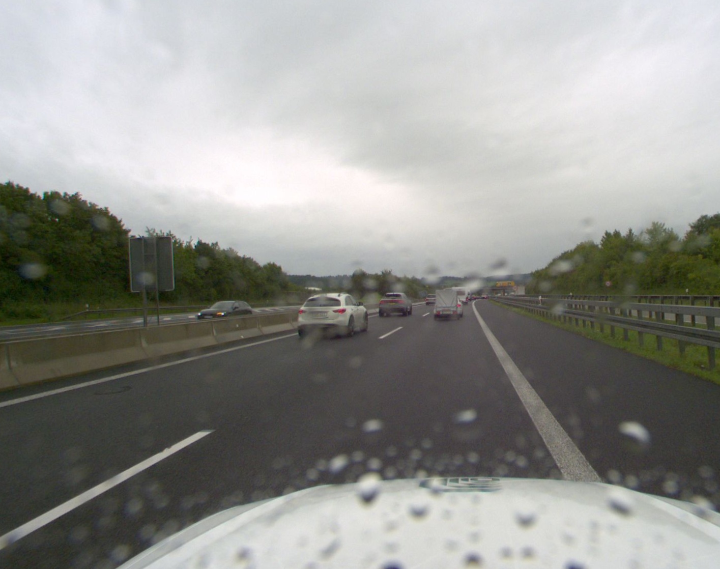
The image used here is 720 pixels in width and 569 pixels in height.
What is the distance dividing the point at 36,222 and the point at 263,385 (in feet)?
170

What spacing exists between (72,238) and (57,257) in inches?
124

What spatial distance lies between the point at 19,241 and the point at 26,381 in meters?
46.7

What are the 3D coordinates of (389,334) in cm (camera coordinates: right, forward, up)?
(130, 1920, -191)

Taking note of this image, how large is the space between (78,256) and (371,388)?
5698 cm

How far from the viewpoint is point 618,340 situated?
13.9 m

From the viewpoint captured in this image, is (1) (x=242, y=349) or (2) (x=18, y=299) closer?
(1) (x=242, y=349)

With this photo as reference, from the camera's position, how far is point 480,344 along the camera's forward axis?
46.4ft

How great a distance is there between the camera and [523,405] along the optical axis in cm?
618

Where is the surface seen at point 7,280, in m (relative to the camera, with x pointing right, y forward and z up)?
(-27.80, 46.72, 0.31)

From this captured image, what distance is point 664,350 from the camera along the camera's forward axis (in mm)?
11325

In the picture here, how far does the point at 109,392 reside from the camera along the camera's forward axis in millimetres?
8945

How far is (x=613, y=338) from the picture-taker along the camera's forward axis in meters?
14.7

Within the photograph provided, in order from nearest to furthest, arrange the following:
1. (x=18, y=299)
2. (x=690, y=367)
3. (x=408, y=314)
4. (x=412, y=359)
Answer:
(x=690, y=367) < (x=412, y=359) < (x=408, y=314) < (x=18, y=299)

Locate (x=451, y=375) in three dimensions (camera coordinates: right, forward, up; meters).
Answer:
(1.75, 8.96, -1.66)

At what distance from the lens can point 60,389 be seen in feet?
31.6

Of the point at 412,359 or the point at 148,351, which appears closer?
the point at 412,359

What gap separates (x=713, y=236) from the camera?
45077mm

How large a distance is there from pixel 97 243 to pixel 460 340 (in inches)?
2088

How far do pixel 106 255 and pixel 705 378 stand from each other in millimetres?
62905

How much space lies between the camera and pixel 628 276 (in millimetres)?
62309

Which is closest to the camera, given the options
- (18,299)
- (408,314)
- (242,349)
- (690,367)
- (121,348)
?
(690,367)
